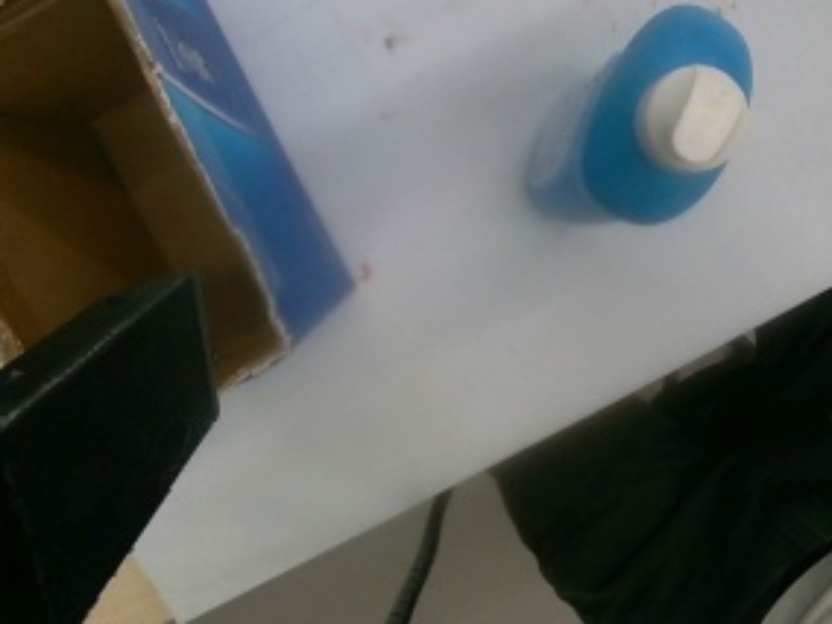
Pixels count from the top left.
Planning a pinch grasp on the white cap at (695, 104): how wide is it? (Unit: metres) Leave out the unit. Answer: 0.030
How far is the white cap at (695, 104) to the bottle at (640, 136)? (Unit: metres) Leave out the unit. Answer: 0.021
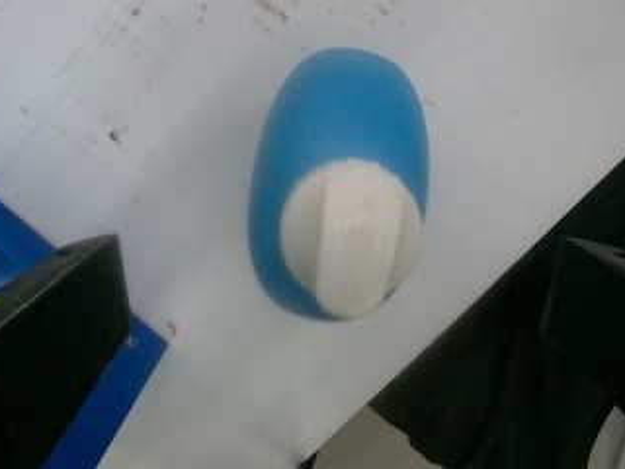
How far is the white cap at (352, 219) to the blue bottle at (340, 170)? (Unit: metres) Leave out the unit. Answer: 0.012
